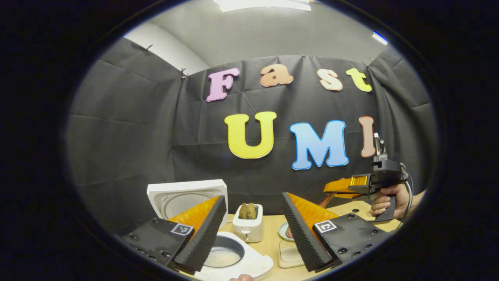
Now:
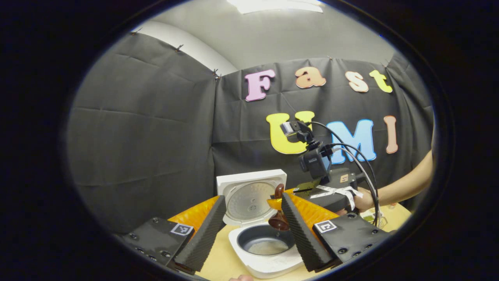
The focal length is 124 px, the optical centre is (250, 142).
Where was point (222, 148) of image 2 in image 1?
[181, 151]
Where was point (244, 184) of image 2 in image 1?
[176, 194]
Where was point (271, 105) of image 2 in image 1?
[231, 105]
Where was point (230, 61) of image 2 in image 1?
[203, 59]
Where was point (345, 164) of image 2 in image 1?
[311, 170]
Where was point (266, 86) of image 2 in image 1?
[228, 85]
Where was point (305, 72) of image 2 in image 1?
[271, 70]
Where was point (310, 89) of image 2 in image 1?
[275, 88]
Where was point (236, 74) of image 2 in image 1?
[201, 73]
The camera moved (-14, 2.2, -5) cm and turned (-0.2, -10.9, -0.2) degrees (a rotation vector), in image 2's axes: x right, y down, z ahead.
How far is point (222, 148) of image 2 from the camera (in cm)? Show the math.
In image 1: (181, 151)
Lens distortion: too large to triangulate
Depth by eye ≈ 102.3 cm
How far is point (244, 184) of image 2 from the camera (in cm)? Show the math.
In image 1: (176, 194)
Lens distortion: too large to triangulate
Depth by eye ≈ 36.6 cm
